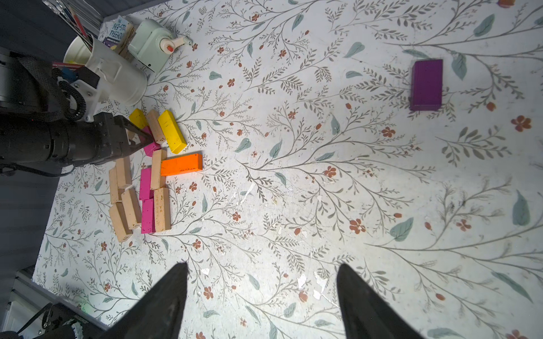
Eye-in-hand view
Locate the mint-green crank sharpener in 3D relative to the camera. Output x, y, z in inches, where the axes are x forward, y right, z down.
(15.8, -9.1, -9.5)

